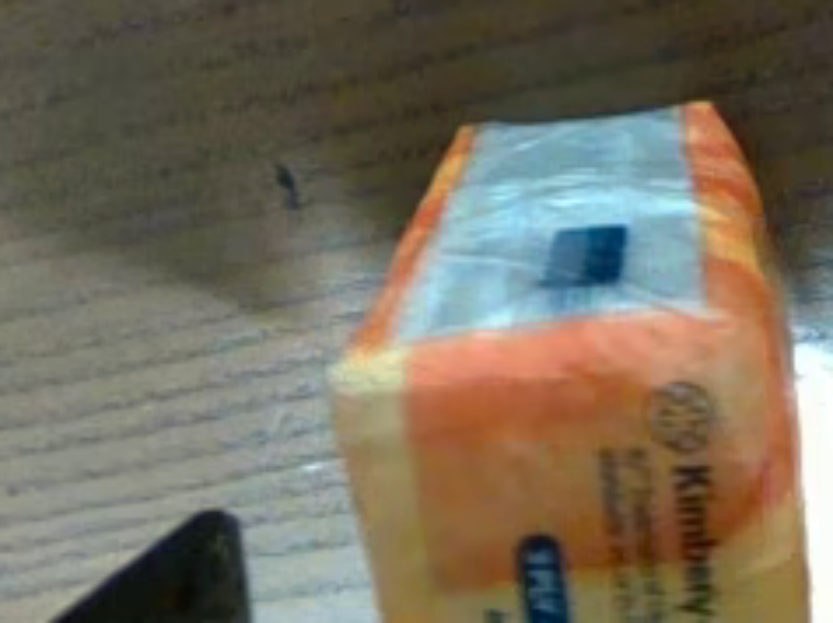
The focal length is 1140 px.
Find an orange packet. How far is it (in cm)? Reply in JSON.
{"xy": [558, 383], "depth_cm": 6.1}
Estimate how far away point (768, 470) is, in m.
0.061
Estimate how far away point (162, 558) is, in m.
0.084
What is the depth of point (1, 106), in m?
0.113
